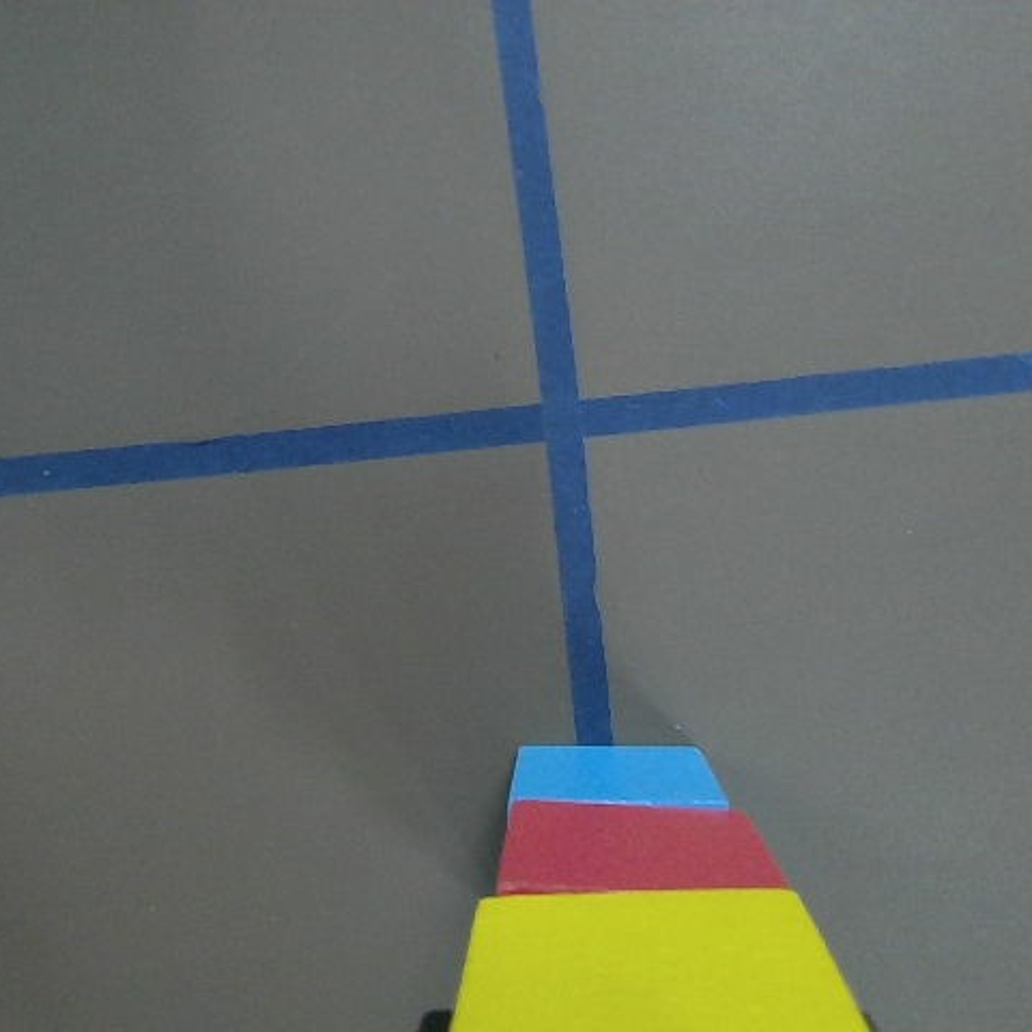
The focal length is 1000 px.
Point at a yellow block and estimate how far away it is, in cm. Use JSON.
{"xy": [714, 957], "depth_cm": 14.5}
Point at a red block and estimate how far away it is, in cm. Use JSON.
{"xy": [566, 848], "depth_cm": 19.0}
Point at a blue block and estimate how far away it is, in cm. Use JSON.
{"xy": [605, 764], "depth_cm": 24.0}
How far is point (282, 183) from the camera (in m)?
0.26
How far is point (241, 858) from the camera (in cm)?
26.4
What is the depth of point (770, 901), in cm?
15.8
